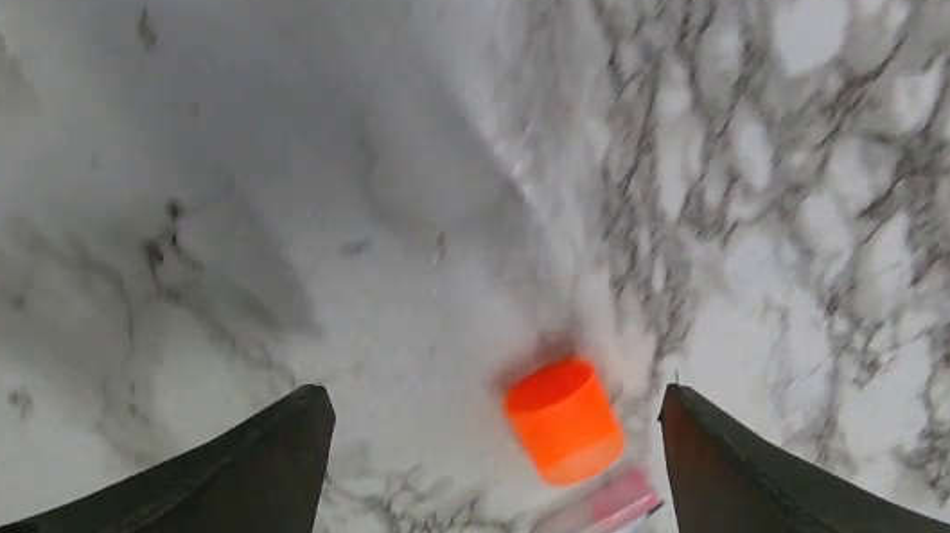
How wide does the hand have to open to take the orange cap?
2.6 cm

